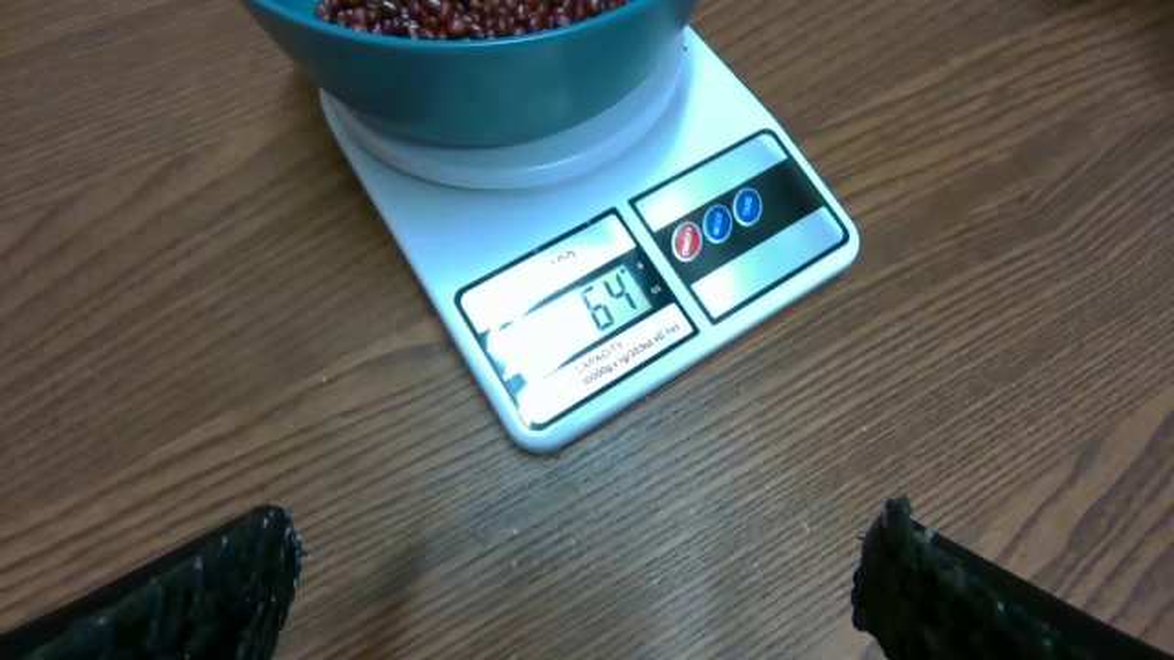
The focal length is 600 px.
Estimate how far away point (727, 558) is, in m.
0.196
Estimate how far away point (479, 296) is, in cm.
20.5
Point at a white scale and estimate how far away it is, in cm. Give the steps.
Position in the image: (613, 241)
Edge pixels: (422, 282), (745, 88)
Size in pixels = √((745 − 422)² + (282 − 88)²) = 377 px
Physical size ≈ 14.8 cm
Depth = focal length × physical size / size in pixels = 600 × 14.8 / 377 = 23.6 cm
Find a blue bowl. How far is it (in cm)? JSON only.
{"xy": [496, 92], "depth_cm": 16.0}
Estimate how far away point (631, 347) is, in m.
0.205
